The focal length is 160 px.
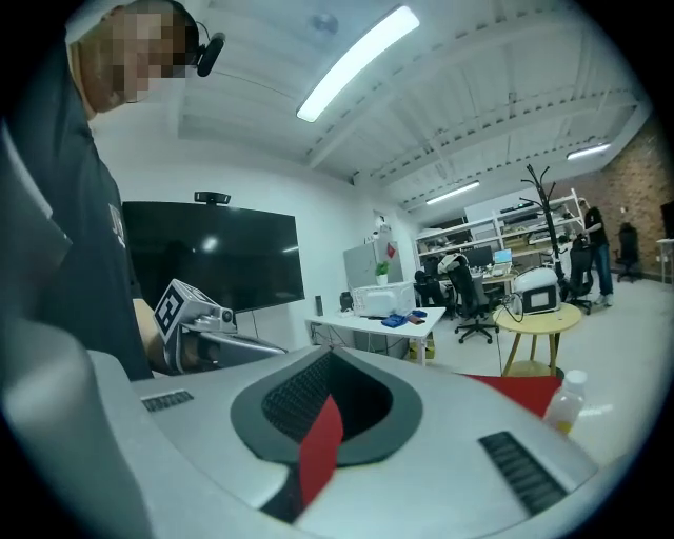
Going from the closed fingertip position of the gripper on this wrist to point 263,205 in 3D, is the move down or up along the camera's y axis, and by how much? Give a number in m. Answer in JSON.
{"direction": "up", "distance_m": 0.697}

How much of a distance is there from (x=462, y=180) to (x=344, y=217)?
3088 millimetres

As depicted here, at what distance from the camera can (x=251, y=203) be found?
4.770ft

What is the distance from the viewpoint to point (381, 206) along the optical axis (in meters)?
2.63

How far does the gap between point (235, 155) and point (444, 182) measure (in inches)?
156.94

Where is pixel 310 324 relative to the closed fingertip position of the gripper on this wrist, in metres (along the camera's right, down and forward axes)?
(-0.245, 0.578, 1.560)

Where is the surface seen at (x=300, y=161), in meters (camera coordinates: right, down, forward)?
(-0.447, -1.446, 1.928)

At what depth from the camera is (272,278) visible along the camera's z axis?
1.09 metres

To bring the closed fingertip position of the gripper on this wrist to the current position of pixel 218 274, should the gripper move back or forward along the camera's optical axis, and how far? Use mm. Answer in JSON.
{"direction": "forward", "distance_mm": 742}

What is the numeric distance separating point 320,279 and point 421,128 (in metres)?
2.38

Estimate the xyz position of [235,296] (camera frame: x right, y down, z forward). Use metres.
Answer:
(-0.615, 0.185, 0.902)

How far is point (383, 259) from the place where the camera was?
1.76 metres

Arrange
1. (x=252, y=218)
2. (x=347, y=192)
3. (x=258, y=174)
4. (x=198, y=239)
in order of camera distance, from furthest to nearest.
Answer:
(x=347, y=192)
(x=258, y=174)
(x=252, y=218)
(x=198, y=239)

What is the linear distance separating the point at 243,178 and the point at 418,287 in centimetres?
305.3

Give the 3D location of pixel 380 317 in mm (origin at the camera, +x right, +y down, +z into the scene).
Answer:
(381, 407, 1220)

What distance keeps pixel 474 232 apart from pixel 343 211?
4045 millimetres

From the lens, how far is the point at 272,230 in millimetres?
1141

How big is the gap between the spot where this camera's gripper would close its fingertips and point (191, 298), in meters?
0.18

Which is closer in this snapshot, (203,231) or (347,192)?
(203,231)

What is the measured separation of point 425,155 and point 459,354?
2.97 meters

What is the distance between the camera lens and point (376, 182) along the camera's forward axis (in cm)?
270.1

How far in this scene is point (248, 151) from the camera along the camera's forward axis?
1470mm

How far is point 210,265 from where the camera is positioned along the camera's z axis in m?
0.82

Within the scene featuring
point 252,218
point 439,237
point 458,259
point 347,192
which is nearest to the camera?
point 252,218

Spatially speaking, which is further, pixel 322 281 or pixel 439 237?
pixel 439 237

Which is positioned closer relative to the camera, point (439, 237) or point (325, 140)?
point (325, 140)

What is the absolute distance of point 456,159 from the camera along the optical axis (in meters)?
2.12
